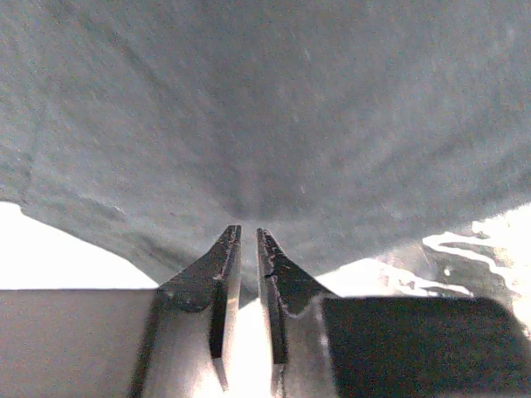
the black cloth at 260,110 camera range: 11 centimeters
